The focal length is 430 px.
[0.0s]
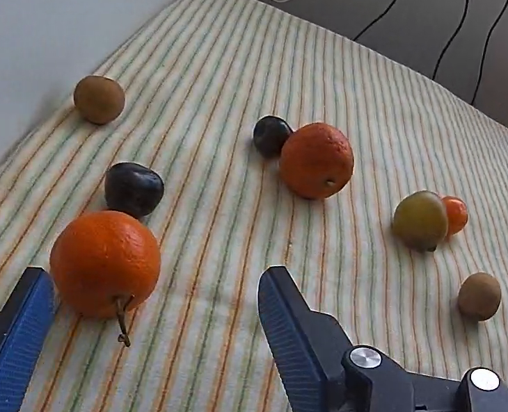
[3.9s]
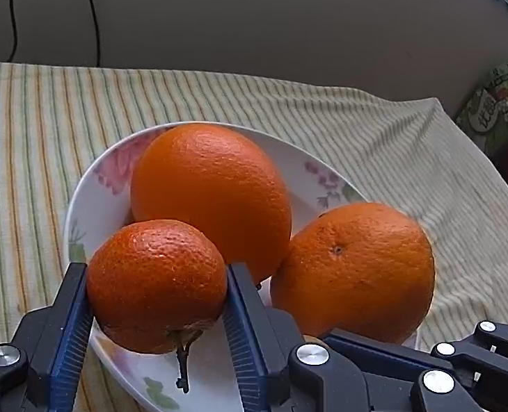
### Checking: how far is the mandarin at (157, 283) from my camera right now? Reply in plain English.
9.5cm, roughly.

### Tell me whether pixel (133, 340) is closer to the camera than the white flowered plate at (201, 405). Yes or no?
yes

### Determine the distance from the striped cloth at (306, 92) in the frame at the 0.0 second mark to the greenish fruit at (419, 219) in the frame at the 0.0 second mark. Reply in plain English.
approx 13.1cm

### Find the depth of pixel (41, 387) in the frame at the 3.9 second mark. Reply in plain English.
6.8cm.

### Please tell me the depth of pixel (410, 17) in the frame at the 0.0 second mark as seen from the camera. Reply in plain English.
Around 50.8cm.

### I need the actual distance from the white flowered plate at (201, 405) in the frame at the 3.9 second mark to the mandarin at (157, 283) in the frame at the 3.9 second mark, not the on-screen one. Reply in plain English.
Roughly 7.3cm.

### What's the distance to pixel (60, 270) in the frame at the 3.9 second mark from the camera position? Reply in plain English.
Roughly 17.7cm from the viewpoint.

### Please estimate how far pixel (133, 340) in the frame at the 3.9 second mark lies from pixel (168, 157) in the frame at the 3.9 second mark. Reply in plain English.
They're about 8.4cm apart.

